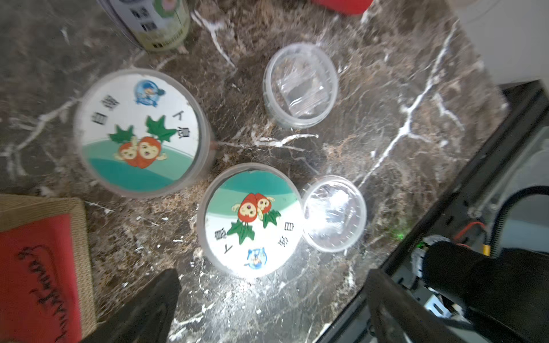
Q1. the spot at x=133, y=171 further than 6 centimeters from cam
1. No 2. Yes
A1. 2

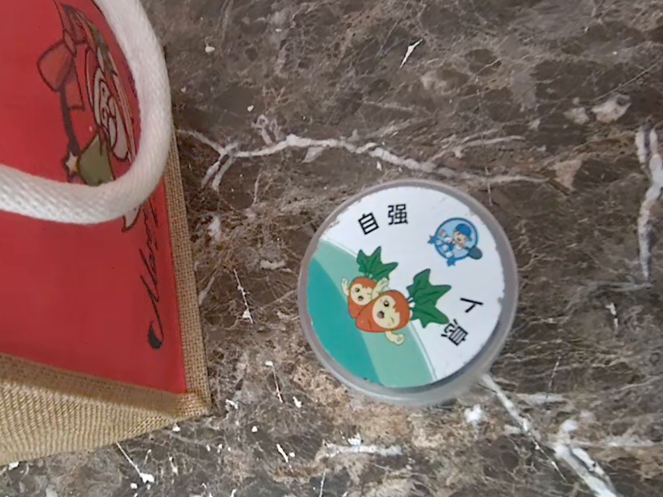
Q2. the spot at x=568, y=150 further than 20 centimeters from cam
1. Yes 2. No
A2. 1

